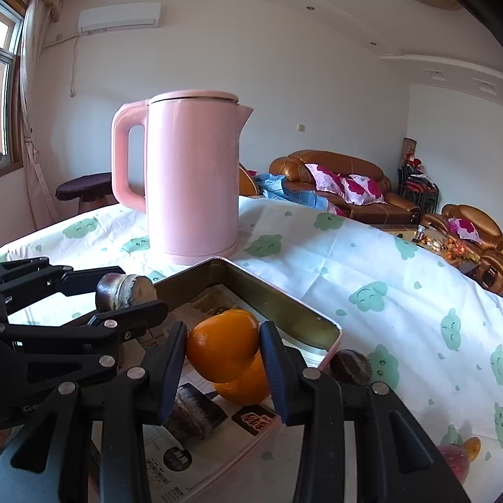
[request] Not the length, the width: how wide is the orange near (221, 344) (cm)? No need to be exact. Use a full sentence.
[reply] The breadth of the orange near (221, 344) is about 4 centimeters.
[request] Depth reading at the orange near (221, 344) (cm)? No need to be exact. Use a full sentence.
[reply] Looking through the camera, the orange near (221, 344) is about 11 centimeters away.
